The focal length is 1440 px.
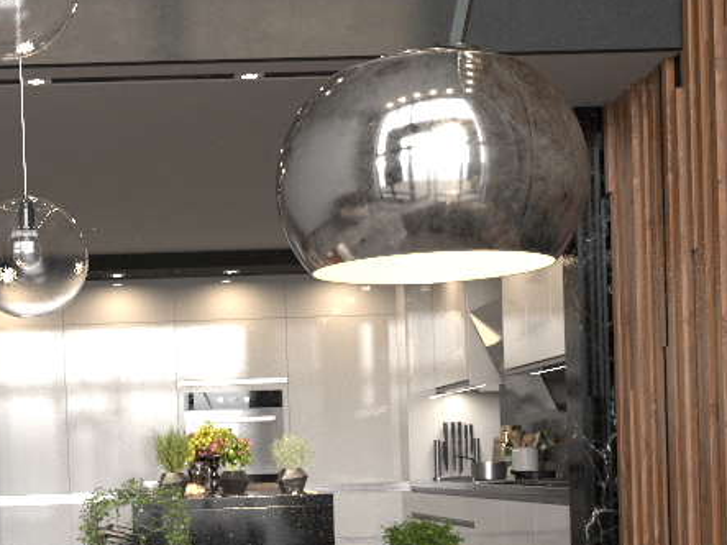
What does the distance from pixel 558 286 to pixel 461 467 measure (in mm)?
2794

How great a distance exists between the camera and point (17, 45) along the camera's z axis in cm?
229

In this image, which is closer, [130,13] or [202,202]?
[130,13]

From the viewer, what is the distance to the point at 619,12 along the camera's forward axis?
517 cm

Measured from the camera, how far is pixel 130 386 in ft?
30.9

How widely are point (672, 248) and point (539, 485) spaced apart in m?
1.81

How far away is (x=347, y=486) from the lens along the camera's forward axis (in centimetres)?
957

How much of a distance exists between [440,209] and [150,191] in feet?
19.1

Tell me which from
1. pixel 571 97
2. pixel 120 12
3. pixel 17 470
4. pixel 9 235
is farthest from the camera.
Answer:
pixel 17 470

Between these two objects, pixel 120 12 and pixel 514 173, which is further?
pixel 120 12

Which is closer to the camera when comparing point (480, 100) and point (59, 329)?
point (480, 100)

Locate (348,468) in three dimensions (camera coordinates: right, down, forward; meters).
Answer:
(-0.09, 1.30, 9.57)

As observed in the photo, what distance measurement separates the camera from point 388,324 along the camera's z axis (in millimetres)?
9734

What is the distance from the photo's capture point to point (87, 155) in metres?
6.23

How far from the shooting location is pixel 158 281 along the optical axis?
953cm

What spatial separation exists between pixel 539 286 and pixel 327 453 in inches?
114

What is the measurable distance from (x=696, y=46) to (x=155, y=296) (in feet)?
17.0

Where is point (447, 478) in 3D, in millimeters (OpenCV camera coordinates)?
(540, 1320, 9274)

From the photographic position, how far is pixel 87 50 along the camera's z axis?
486 centimetres

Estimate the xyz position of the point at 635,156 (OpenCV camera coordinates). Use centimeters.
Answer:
(99, -41, 560)

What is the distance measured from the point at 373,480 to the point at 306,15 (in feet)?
16.7

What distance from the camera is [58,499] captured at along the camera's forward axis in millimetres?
9233

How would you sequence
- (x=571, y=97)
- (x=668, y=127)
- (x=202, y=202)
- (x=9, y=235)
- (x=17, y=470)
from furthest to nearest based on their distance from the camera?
(x=17, y=470), (x=202, y=202), (x=571, y=97), (x=668, y=127), (x=9, y=235)
